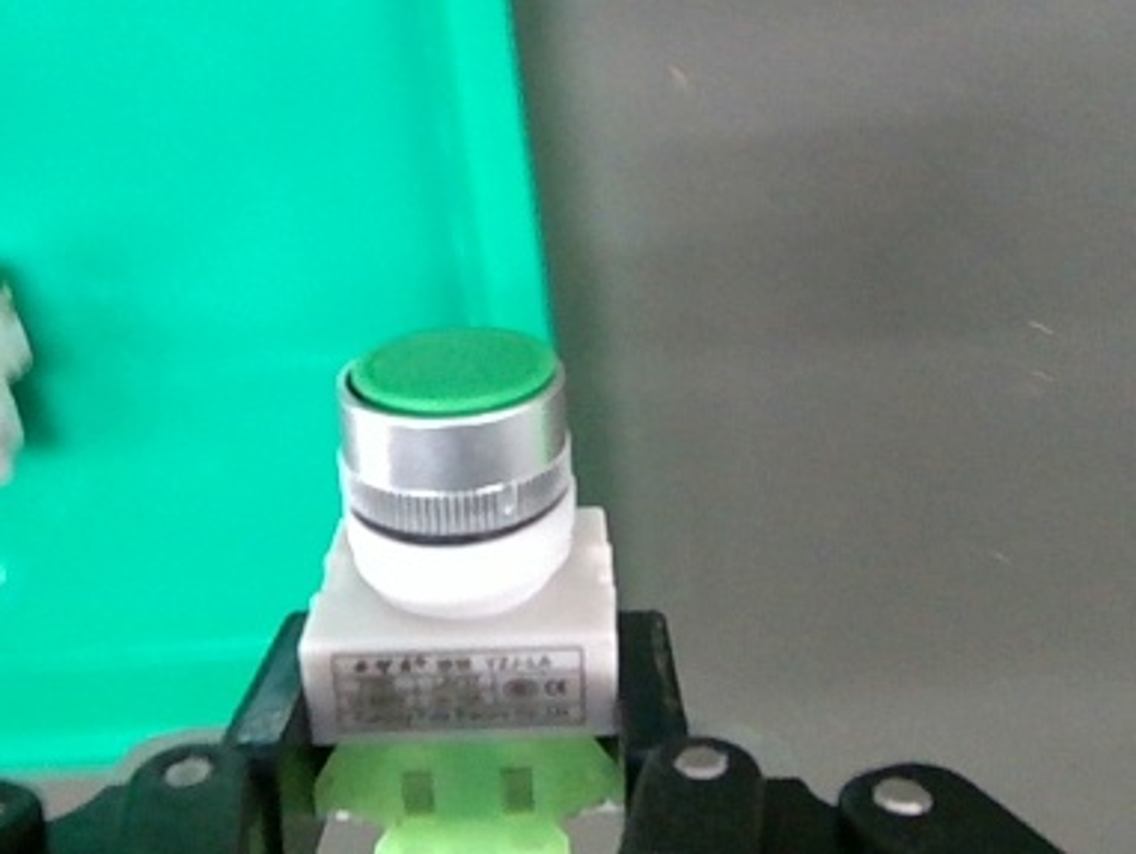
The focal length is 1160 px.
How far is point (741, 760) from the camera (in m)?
0.12
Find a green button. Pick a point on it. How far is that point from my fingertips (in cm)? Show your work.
Where the fingertips would meet: at (478, 728), depth ~ 16.4 cm
Green button: at (444, 370), depth ~ 14.1 cm
Ahead = object depth - fingertip depth = 14.1 - 16.4 = -2.3 cm
Right of the fingertips ~ -0.3 cm
Down from the fingertips ~ -5.3 cm
Total distance = sqrt(ahead**2 + right**2 + down**2) = sqrt((-2.3)**2 + (-0.3)**2 + (-5.3)**2) = 5.8 cm
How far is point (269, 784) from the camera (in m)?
0.12
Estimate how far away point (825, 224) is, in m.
0.32
